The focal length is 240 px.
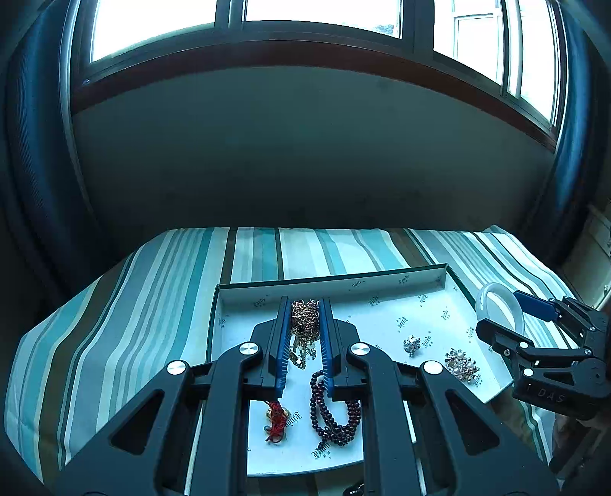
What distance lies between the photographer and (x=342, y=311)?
0.285 meters

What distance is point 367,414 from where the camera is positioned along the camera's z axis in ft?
0.171

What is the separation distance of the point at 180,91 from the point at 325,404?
2.176ft

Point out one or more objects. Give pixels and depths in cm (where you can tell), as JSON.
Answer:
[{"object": "tray", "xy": [420, 301], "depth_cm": 29.9}, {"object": "gold chain necklace", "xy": [304, 324]}]

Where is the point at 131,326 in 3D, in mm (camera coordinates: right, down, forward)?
(-243, 111, 249)

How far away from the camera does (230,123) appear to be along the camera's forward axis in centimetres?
50.0

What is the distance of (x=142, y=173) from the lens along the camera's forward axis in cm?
52.6

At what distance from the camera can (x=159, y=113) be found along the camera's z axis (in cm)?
44.1

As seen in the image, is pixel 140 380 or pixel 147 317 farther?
pixel 147 317

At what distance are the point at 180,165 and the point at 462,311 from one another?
69.4cm

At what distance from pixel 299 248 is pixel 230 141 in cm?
34.9

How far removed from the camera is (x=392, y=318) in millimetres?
278

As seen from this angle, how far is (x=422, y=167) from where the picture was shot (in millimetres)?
634

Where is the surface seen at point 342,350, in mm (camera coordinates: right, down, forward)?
(13, 37, 78)

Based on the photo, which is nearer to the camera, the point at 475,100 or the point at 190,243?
the point at 190,243

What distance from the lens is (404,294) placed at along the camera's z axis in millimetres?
309

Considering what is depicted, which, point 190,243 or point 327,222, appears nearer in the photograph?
point 190,243

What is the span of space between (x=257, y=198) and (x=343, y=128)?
302 millimetres
